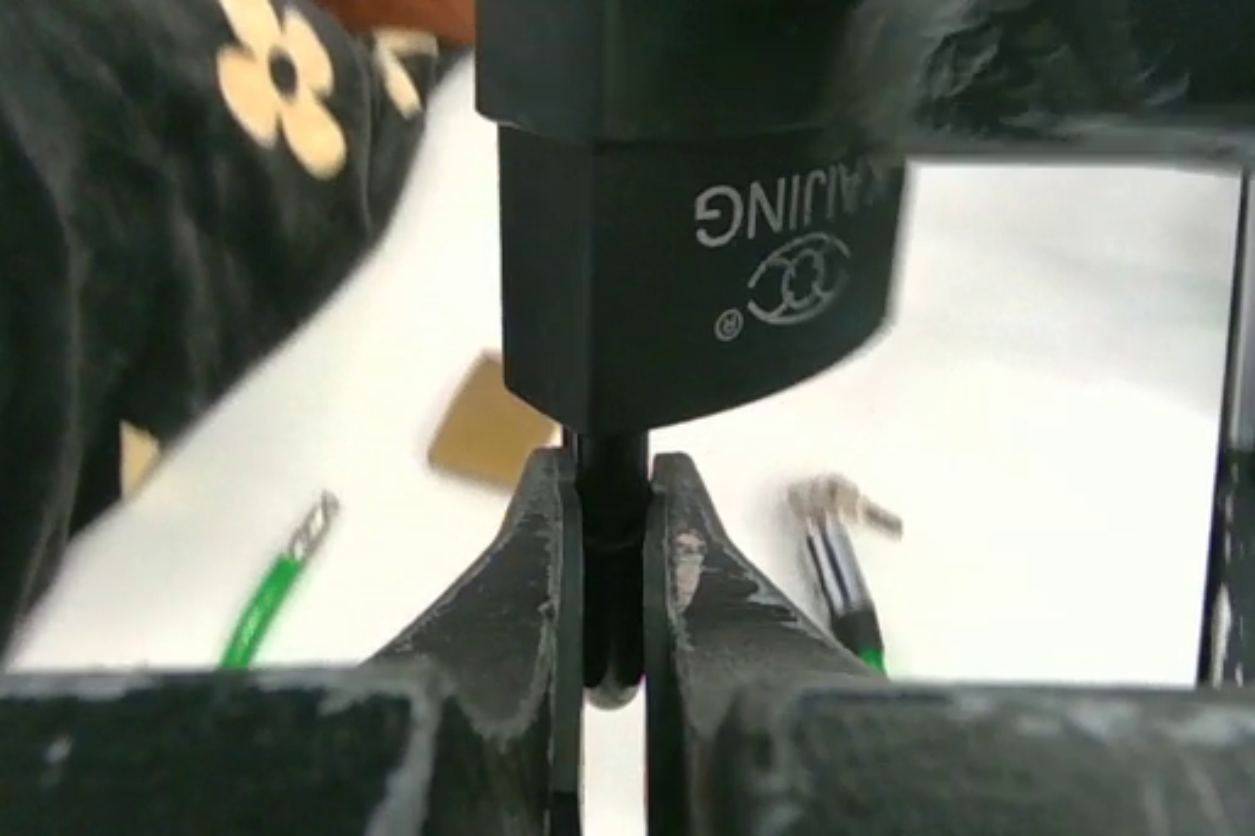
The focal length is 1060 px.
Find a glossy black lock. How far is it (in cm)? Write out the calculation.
Location: (693, 201)
Edges: (500, 186), (902, 186)
Size in pixels = 902 - 500 = 402 px
Actual size ≈ 4.1 cm
Distance = focal length · actual size / size in pixels = 1060 · 4.1 / 402 = 10.8 cm
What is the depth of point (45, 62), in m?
0.448
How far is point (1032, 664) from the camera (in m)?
0.433
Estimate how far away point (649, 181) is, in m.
0.097
